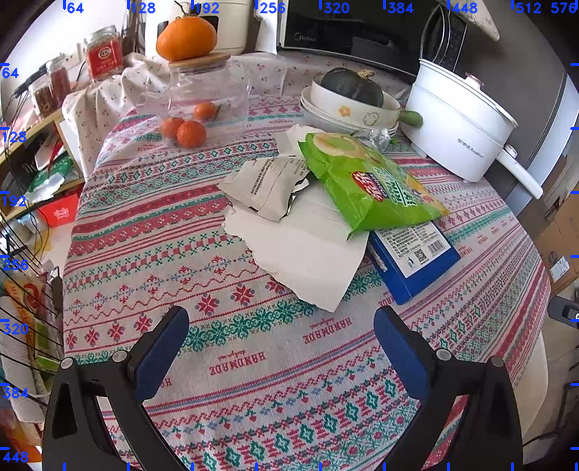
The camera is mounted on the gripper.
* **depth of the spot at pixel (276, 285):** 17 cm
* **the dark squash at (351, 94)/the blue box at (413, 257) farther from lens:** The dark squash
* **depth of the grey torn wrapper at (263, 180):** 19 cm
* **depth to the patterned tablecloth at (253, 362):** 14 cm
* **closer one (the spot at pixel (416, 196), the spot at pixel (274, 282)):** The spot at pixel (274, 282)
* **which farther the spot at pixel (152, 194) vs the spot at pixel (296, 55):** The spot at pixel (296, 55)
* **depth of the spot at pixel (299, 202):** 20 cm
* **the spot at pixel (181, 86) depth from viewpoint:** 20 cm
